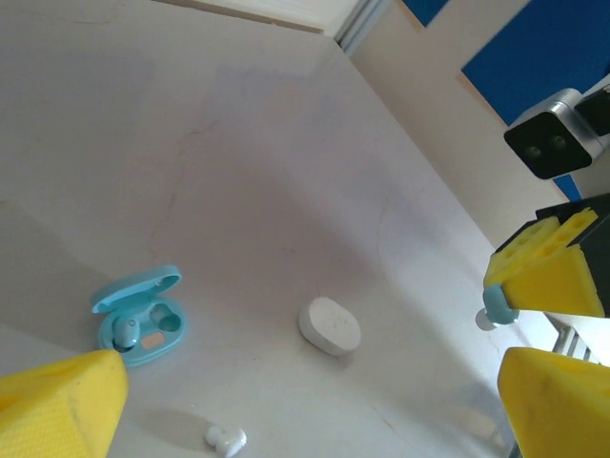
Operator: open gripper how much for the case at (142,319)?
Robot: 55 millimeters.
